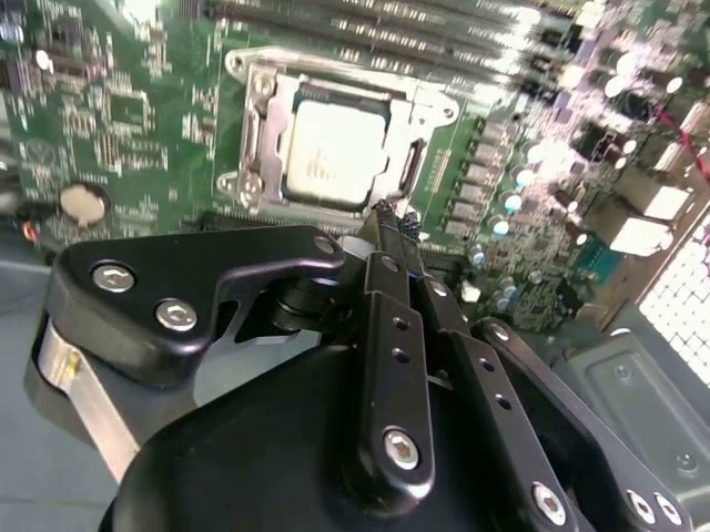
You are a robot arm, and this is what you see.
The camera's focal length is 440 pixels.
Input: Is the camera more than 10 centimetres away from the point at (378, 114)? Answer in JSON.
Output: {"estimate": true}
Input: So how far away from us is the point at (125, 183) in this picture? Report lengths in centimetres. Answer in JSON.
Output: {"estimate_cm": 21.1}
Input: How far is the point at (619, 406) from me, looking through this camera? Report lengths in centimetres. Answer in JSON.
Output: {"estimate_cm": 19.5}
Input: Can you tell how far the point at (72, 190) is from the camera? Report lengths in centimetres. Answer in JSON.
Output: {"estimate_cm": 20.6}
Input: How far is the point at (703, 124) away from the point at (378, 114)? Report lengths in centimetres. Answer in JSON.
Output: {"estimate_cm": 14.1}
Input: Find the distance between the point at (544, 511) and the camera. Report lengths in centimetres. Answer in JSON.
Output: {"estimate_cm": 6.2}
